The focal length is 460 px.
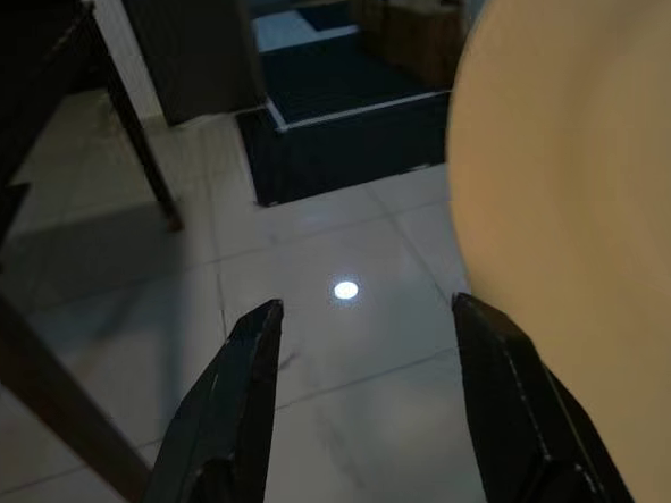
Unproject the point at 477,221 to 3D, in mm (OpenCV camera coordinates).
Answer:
(41, -9, 134)

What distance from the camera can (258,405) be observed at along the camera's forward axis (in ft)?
0.263

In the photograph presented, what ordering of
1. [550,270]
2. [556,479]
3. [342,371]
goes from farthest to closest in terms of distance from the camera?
[342,371] > [550,270] > [556,479]

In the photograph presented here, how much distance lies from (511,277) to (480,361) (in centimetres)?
3.3

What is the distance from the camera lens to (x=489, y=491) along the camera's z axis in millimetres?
85

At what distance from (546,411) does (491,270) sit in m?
0.051

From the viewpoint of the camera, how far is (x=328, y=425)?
2.913ft

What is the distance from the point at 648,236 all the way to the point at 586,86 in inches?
2.00

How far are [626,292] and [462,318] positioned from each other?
51 mm

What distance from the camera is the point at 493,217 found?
0.134 metres

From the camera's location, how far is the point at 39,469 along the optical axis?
0.865 meters

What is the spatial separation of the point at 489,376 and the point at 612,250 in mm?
63

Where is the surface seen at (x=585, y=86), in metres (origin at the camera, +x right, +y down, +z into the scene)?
(0.077, -0.051, 0.142)

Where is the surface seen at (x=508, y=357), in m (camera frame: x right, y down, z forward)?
(0.030, 0.018, 0.081)

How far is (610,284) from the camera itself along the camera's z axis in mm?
119

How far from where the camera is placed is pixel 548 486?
68 millimetres

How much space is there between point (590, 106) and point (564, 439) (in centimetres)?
11.5

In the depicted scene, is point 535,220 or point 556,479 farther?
point 535,220

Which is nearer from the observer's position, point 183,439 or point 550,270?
point 183,439

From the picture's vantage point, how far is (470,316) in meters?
0.096

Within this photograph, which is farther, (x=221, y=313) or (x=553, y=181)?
(x=221, y=313)

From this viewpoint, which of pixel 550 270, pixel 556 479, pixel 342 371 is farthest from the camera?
pixel 342 371

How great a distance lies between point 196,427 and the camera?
0.070 metres
